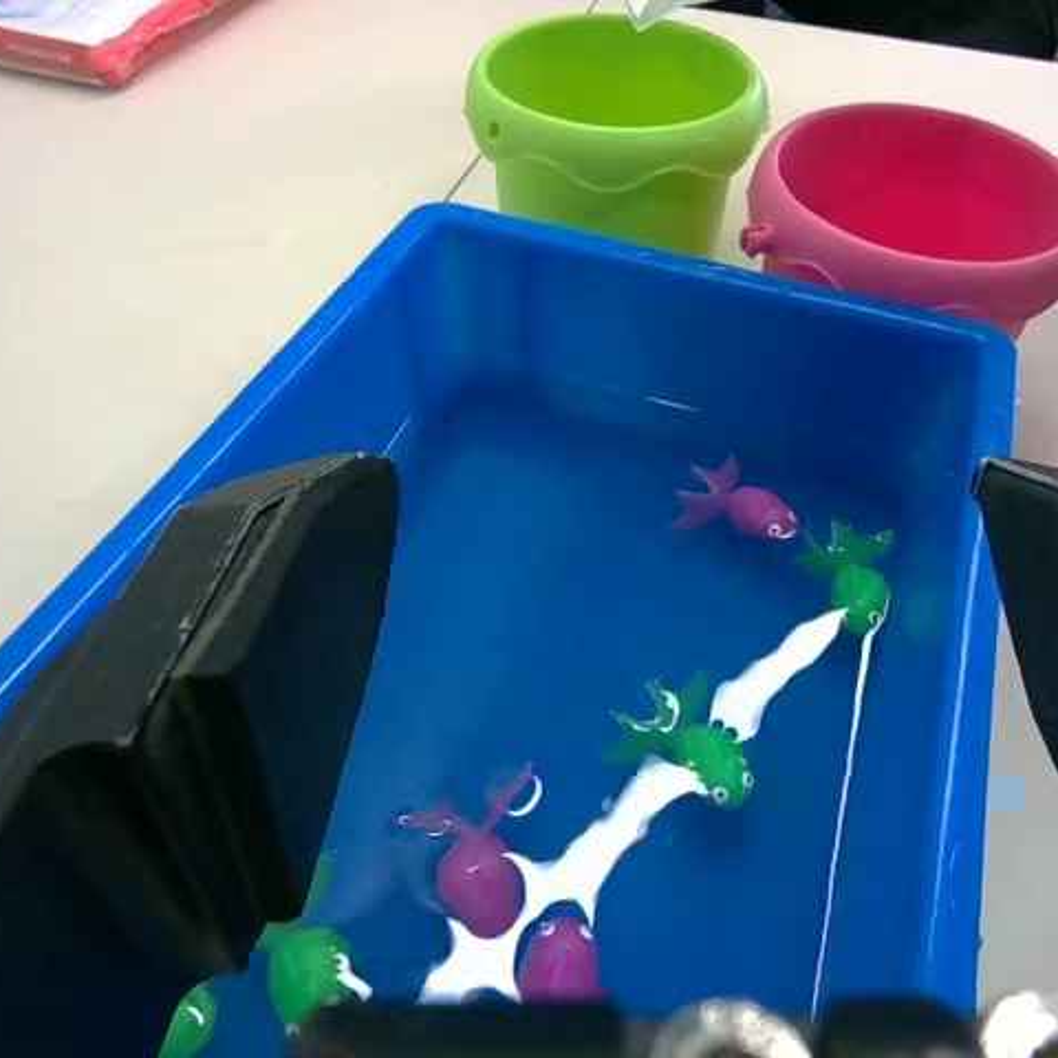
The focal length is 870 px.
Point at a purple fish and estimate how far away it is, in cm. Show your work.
Pixel: (560, 957)
Edges: (523, 957), (596, 957)
Size in pixels = 596 - 523 = 73 px
Actual size: about 1.6 cm
Depth = focal length * actual size / size in pixels = 870 * 1.6 / 73 = 19.1 cm
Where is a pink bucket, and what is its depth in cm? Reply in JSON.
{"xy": [904, 203], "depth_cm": 33.5}
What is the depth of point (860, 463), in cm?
27.9
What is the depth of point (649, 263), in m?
0.271
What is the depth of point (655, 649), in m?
0.251
